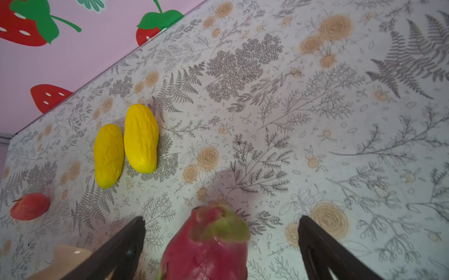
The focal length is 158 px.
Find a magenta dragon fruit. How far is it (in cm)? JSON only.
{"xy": [208, 250], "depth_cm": 15.3}
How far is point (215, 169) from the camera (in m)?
0.26
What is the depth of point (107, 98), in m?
0.42
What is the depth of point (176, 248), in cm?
17.2
